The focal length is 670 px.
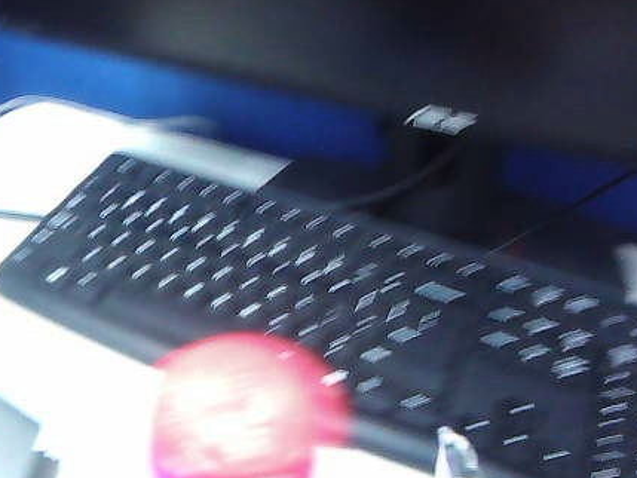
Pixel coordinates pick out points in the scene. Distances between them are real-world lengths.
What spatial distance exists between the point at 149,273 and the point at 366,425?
163 mm

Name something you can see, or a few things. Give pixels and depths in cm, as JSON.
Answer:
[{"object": "cap", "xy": [236, 435], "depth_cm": 10.9}]

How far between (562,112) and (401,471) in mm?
200

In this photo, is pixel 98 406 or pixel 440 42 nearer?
pixel 440 42

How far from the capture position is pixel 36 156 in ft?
1.836

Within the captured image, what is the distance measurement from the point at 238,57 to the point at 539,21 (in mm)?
166

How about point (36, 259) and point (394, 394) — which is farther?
point (36, 259)

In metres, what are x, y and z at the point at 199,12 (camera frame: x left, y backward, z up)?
(0.068, -0.380, 0.131)

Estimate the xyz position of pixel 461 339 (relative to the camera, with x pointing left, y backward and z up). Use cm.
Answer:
(-8.1, -39.6, -5.7)

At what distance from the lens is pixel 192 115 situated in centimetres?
60.5

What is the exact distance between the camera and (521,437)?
0.356 meters

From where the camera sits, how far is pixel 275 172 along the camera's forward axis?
565mm

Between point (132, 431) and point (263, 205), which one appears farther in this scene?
point (263, 205)

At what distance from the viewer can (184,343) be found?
390 millimetres

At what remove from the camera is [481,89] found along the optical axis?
351 mm

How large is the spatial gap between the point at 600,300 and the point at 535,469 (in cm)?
12.2

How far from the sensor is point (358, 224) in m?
0.457

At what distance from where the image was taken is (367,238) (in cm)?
44.8
